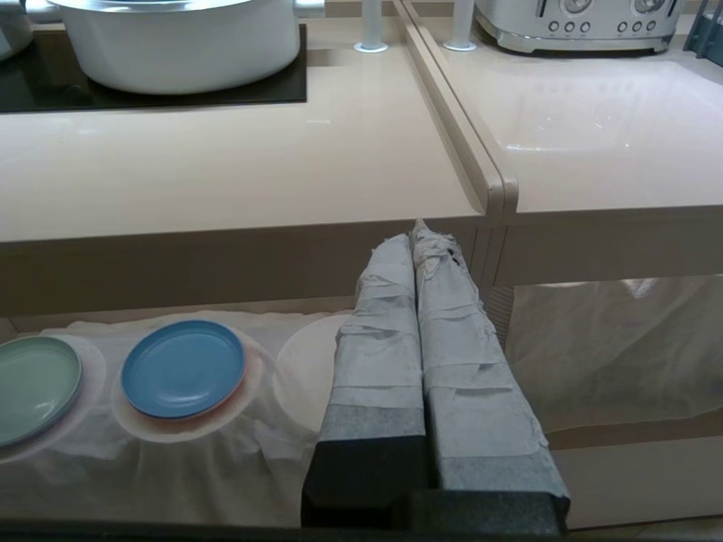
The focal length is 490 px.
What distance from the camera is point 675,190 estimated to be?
47.7 cm

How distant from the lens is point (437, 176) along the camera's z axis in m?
0.49

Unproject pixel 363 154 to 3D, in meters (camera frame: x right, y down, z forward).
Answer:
(0.002, -0.127, 0.531)

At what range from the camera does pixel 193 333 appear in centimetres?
86.7

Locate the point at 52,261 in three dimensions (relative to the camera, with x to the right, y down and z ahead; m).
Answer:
(-0.281, -0.008, 0.439)

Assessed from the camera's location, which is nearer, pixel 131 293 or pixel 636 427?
pixel 131 293

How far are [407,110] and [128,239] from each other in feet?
1.22

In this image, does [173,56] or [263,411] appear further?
[263,411]

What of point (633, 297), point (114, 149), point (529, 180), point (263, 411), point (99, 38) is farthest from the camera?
point (263, 411)

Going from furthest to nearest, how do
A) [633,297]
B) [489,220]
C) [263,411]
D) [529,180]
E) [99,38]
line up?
[263,411] → [633,297] → [99,38] → [529,180] → [489,220]

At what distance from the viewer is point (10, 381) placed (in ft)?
2.63

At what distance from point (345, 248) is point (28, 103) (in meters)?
0.50

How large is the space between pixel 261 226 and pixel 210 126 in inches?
8.91

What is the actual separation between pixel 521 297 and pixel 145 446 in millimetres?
603

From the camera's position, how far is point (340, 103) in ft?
2.09

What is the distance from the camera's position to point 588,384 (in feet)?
2.67

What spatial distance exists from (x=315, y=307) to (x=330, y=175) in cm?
50.5

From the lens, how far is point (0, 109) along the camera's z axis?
62.5 cm

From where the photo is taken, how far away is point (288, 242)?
445mm

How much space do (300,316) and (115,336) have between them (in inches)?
13.33

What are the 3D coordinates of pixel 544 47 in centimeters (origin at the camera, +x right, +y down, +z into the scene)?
(29.5, -36.1, 76.7)

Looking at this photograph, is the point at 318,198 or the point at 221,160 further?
the point at 221,160

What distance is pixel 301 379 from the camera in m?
0.81
